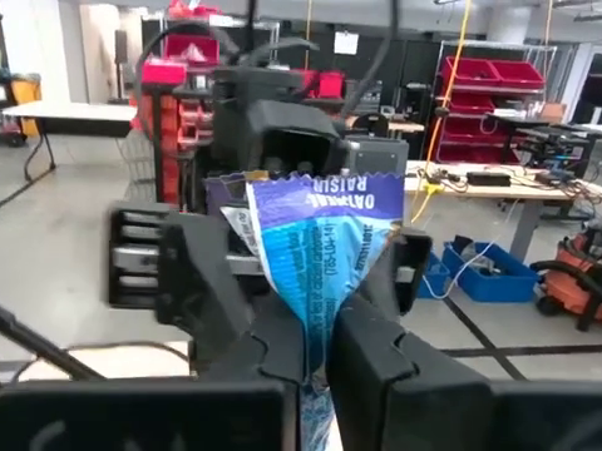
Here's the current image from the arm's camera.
**Give me the range from the camera to the point at column 236, row 320. Tell me briefly.**
Roughly 16 centimeters from the viewpoint.

**Please determine how far apart the point at column 457, row 188 and the point at column 542, row 144 are. Tell me briefly.**
Roughly 153 centimeters.

**Now determine: the point at column 89, row 124 or the point at column 542, row 144, which is farther from the camera? Tell me briefly.**
Looks like the point at column 89, row 124.

**Checking: how far is the point at column 450, row 351 from my camera right now? Tell me briefly.**
Looks like 227 centimeters.

